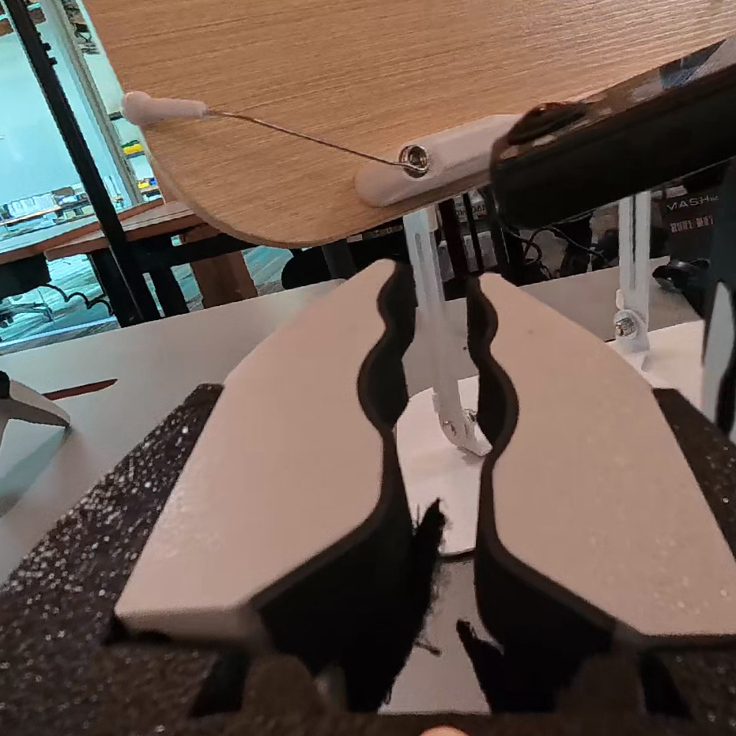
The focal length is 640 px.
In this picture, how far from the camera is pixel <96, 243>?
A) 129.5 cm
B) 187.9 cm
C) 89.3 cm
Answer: B) 187.9 cm
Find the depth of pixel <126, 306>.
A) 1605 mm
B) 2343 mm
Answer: B) 2343 mm
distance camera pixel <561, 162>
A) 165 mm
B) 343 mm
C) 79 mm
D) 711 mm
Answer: A) 165 mm
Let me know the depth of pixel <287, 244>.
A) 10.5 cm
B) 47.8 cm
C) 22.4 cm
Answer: C) 22.4 cm
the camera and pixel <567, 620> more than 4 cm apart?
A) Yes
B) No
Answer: A) Yes
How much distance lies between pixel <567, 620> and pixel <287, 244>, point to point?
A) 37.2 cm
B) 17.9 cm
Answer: B) 17.9 cm
